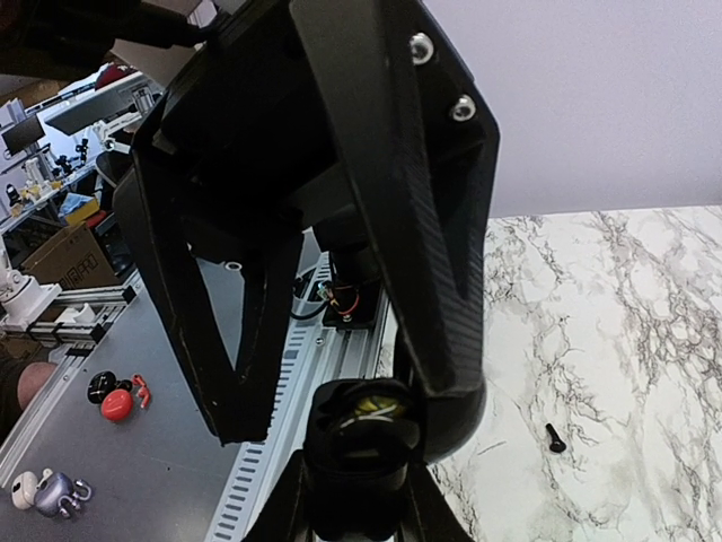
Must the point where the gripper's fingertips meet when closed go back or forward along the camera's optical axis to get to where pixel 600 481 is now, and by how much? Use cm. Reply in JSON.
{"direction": "forward", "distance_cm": 15.4}

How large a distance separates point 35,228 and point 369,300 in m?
3.100

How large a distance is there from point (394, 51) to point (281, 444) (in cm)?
38.2

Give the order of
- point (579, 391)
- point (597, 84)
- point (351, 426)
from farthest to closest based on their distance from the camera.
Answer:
point (597, 84), point (579, 391), point (351, 426)

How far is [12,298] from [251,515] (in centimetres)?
74.5

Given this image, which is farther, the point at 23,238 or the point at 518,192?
the point at 23,238

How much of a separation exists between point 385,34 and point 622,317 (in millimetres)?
464

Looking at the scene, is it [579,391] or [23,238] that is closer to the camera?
[579,391]

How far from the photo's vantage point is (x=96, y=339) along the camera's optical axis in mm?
584

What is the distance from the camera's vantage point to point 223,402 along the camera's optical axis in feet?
0.281

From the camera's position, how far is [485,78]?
54.6 cm

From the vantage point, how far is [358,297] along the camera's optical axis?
51.0 centimetres

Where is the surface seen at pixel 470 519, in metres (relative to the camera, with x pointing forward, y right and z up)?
(0.259, 0.097, -0.203)

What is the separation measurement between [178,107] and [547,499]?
351mm

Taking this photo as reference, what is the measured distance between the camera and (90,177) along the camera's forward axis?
2962 millimetres

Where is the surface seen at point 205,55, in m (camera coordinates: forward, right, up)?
(0.086, -0.038, 0.055)

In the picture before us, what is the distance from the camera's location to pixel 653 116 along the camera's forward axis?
19.76 inches

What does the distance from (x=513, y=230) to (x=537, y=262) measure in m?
0.094

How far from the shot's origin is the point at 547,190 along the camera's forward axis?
631 mm

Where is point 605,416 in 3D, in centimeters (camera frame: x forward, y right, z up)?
(29.5, 24.1, -13.9)

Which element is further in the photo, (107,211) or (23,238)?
(107,211)

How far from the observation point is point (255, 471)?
343mm

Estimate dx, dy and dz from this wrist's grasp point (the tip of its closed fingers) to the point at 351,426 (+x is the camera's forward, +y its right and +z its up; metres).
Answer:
(-0.021, -0.001, 0.021)

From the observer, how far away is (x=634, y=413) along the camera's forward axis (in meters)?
0.284

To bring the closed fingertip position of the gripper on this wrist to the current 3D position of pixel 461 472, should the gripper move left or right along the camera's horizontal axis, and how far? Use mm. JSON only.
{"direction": "right", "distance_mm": 95}

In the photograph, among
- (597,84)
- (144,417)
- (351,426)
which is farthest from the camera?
(597,84)

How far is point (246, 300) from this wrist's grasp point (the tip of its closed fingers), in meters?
0.059
